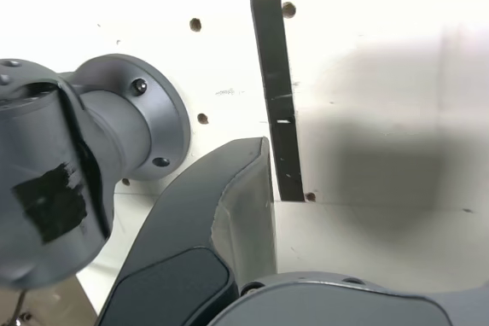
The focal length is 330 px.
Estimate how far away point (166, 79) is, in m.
0.247
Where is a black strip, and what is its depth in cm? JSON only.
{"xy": [270, 41], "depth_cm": 21.4}
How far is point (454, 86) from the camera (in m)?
0.198
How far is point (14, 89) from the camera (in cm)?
15.5
